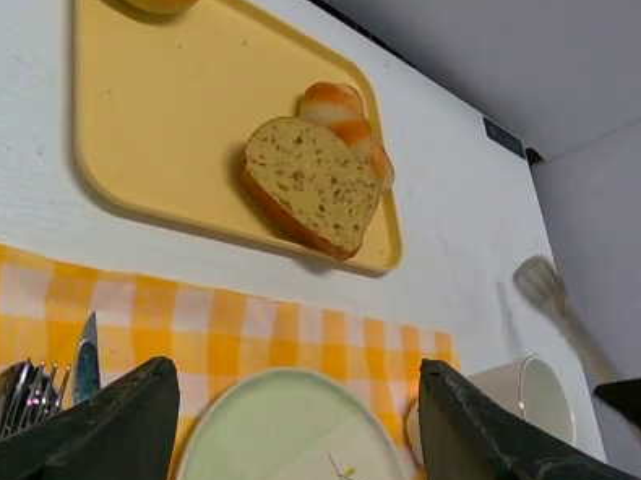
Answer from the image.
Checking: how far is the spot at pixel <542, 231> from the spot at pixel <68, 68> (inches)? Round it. 26 inches.
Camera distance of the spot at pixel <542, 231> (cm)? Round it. 88 centimeters.
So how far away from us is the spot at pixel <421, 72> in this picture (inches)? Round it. 32 inches.
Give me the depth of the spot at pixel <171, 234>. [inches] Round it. 16 inches.
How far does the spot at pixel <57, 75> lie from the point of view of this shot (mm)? 398 millimeters.
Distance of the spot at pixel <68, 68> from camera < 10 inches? No.
